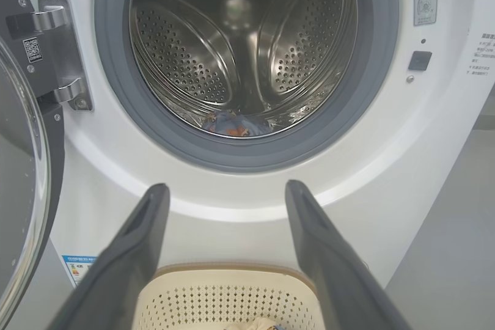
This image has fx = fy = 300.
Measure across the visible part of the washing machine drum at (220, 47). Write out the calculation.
True span ~ 32.5 cm
Endpoints: (99, 47), (393, 47)
Span in the image = 393 - 99 = 294 px
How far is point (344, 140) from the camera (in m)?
0.404
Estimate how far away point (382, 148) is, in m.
0.404
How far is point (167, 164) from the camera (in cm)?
41.3
